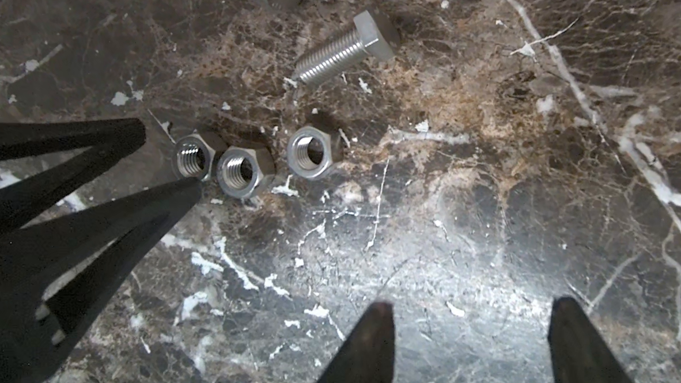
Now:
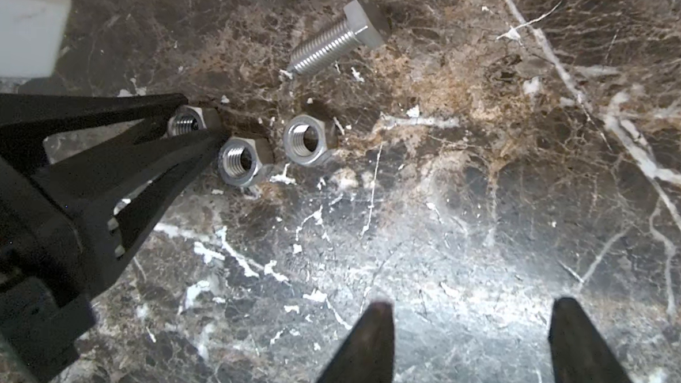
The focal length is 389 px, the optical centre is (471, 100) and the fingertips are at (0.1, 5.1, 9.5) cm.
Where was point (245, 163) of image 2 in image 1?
[245, 174]
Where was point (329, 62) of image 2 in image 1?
[336, 72]
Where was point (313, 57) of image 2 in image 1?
[320, 67]
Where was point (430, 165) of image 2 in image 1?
[438, 182]
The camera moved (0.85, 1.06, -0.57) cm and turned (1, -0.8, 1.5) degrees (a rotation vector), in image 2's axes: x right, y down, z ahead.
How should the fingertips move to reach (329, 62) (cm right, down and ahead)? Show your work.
Same point in image 1: (336, 72)
Lens distortion: small
With the camera's turn undone = (336, 72) rotated by (-1, 0.8, -1.5) degrees = (342, 82)
Parallax in y = 82 - 62 = 20 px
Pixels from centre = 82 - 100 = -18 px
Depth = (focal length * move down - pixels from centre * move ahead) / parallax = (389 * 1.06 - (-18) * (-0.57)) / 20 = (412.34 - 10.26) / 20 = 402.08 / 20 = 20.1 cm
Right of the camera ~ -7.3 cm
Down from the camera ~ -1.8 cm
Offset = (right, down, depth) - fingertips = (-7.3, -1.8, 20.1) - (0.1, 5.1, 9.5) = (-7.4, -6.9, 10.6) cm
If I closed now, would that point be between the fingertips? no
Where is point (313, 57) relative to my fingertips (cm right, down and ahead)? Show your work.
Same point in image 1: (320, 67)
Lens distortion: small
With the camera's turn undone = (320, 67) rotated by (-1, 0.8, -1.5) degrees = (326, 78)
Parallax in y = 78 - 57 = 21 px
Pixels from centre = 78 - 100 = -22 px
Depth = (focal length * move down - pixels from centre * move ahead) / parallax = (389 * 1.06 - (-22) * (-0.57)) / 21 = (412.34 - 12.54) / 21 = 399.8 / 21 = 19.0 cm
Right of the camera = (x - centre x) * depth / focal length = (313 - 471) * 19.0 / 389 = -7.7 cm
Down from the camera = (y - centre y) * depth / focal length = (57 - 100) * 19.0 / 389 = -2.1 cm
Offset = (right, down, depth) - fingertips = (-7.7, -2.1, 19.0) - (0.1, 5.1, 9.5) = (-7.8, -7.2, 9.5) cm
If I closed now, would that point be between the fingertips? no
